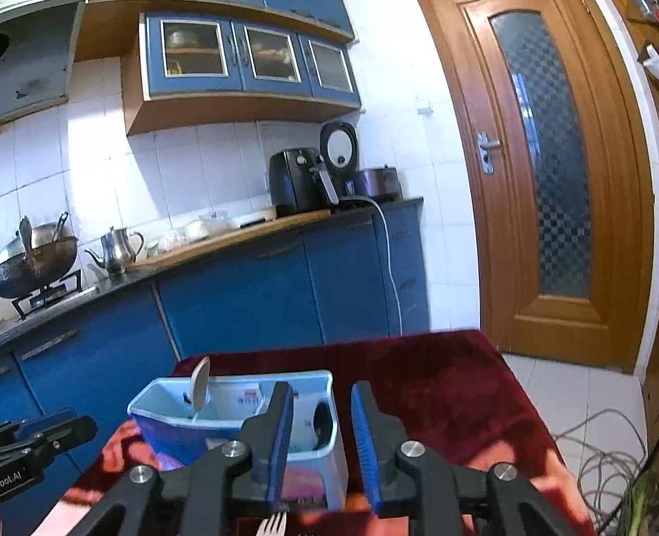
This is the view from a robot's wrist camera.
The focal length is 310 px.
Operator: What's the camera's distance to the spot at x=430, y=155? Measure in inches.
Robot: Approximately 53.9 in.
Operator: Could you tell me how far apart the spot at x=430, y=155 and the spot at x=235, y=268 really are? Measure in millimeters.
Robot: My estimate is 1075 mm.
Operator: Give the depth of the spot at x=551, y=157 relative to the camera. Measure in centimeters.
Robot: 98.3 cm, roughly.
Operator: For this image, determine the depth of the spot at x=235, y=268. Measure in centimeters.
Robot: Roughly 78.7 cm.
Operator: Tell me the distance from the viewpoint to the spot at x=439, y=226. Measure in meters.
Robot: 1.446 m.
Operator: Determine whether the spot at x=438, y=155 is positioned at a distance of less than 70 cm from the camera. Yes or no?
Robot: No
